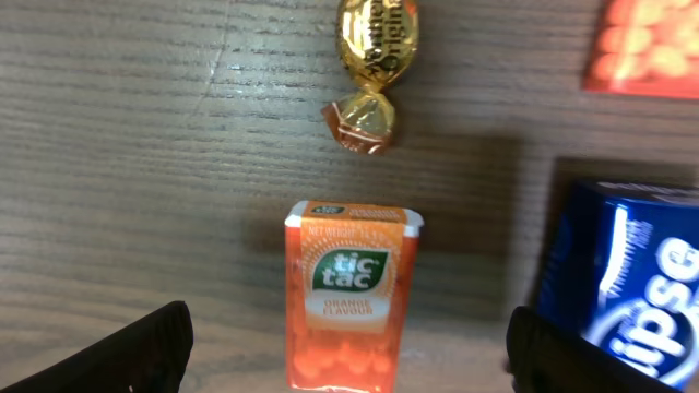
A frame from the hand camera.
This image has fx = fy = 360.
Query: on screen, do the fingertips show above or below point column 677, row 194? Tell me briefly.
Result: The fingertips appear below point column 677, row 194 in the camera image.
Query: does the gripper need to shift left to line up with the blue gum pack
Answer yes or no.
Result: no
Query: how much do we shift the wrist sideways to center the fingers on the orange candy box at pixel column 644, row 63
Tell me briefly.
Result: 7.5 cm right, more or less.
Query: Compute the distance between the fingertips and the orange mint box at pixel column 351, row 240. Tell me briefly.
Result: roughly 2.4 cm
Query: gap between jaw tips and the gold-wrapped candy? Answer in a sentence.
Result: It measures 7.9 cm.
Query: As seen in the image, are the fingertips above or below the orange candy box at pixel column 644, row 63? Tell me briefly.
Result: The fingertips appear below the orange candy box at pixel column 644, row 63 in the image.
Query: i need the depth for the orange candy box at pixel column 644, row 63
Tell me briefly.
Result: Around 8.9 cm.
